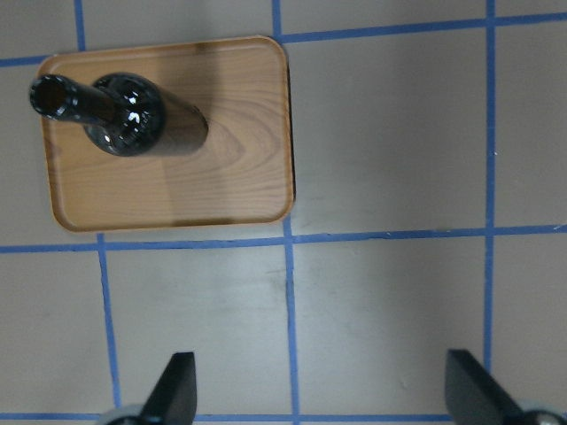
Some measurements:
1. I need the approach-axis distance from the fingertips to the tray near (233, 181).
Roughly 35.2 centimetres.
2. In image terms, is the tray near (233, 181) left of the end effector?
yes
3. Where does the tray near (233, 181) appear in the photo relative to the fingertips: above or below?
Above.
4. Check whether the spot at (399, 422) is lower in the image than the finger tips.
Yes.
